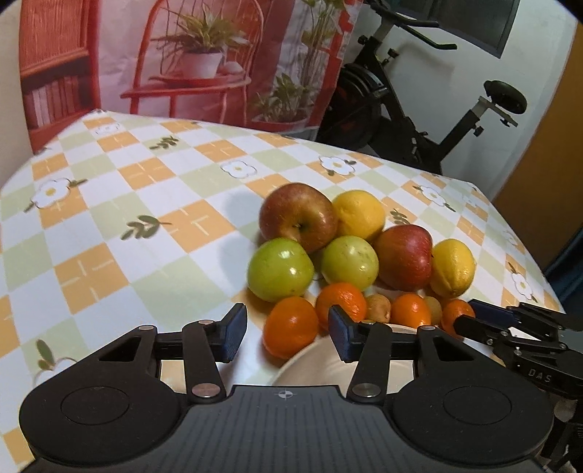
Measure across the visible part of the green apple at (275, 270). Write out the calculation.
Physical size ≈ 4.8 cm
Edge pixels: (247, 278), (311, 261)
Size in pixels = √((311 − 247)² + (278 − 261)²) = 66 px
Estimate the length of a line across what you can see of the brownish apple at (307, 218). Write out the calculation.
Physical size ≈ 6.4 cm
Edge pixels: (262, 206), (337, 226)
Size in pixels = √((337 − 262)² + (226 − 206)²) = 78 px
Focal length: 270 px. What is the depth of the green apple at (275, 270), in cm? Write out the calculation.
Depth = focal length × physical size ÷ size in pixels = 270 × 4.8 ÷ 66 = 19.6 cm
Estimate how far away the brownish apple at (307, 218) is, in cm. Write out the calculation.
Depth = focal length × physical size ÷ size in pixels = 270 × 6.4 ÷ 78 = 22.2 cm
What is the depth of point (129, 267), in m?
0.195
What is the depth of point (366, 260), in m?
0.208
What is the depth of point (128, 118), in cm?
37.9
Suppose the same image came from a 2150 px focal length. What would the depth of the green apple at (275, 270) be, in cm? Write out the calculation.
Depth = focal length × physical size ÷ size in pixels = 2150 × 4.8 ÷ 66 = 156.4 cm
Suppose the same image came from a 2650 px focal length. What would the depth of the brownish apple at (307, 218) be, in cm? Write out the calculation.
Depth = focal length × physical size ÷ size in pixels = 2650 × 6.4 ÷ 78 = 217.4 cm
